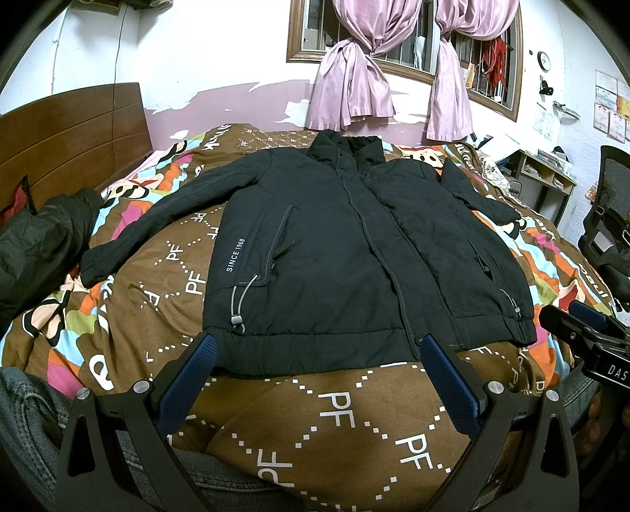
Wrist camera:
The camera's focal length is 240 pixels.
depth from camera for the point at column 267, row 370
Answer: 18.7 centimetres
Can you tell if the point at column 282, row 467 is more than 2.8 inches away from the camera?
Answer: yes
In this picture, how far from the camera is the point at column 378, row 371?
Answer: 18.7 centimetres
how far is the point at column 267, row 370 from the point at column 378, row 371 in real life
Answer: 9.4 centimetres
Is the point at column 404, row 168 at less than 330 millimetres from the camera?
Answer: no
